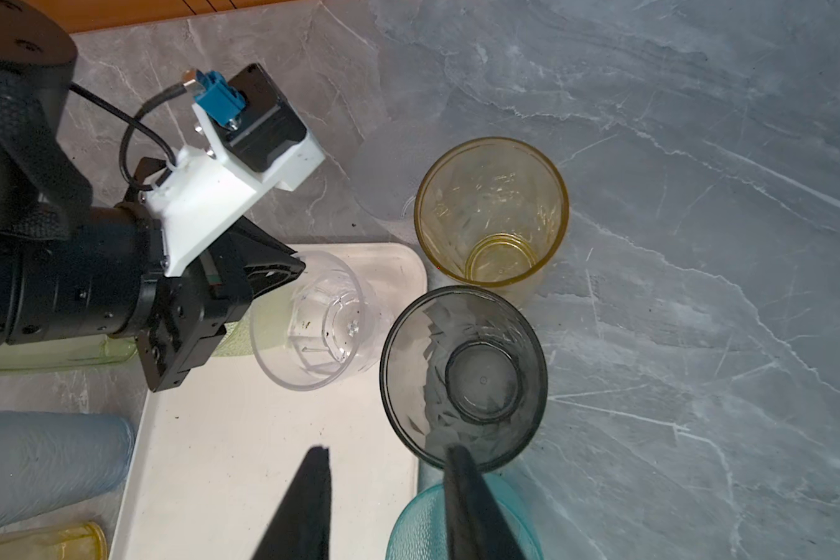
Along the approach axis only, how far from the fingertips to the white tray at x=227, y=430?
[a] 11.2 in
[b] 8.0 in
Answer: [b]
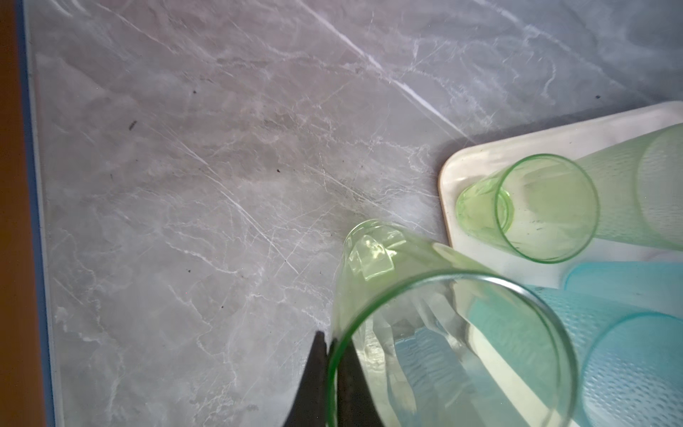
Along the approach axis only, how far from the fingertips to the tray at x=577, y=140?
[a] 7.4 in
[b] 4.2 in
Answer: [a]
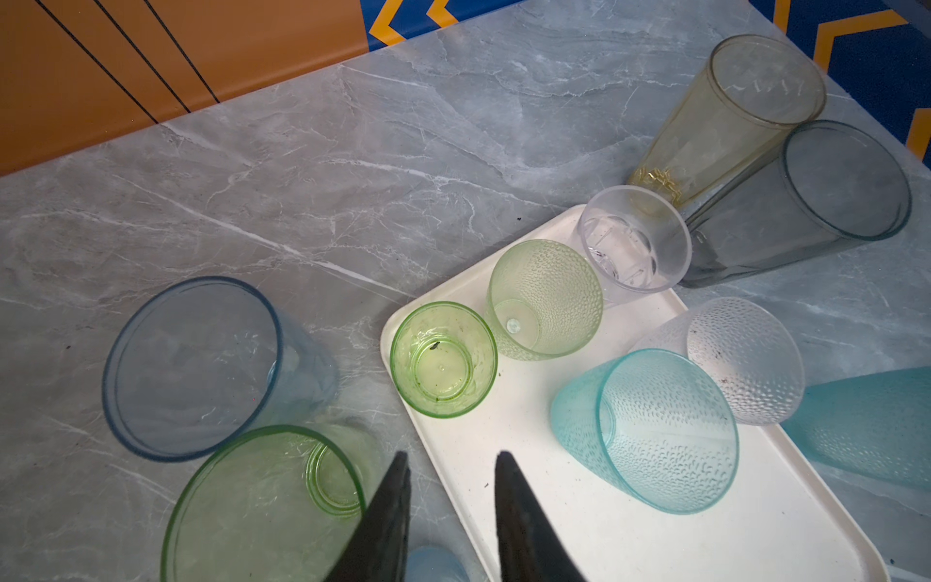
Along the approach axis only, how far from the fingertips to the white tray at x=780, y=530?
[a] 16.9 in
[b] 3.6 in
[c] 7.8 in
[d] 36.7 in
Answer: [b]
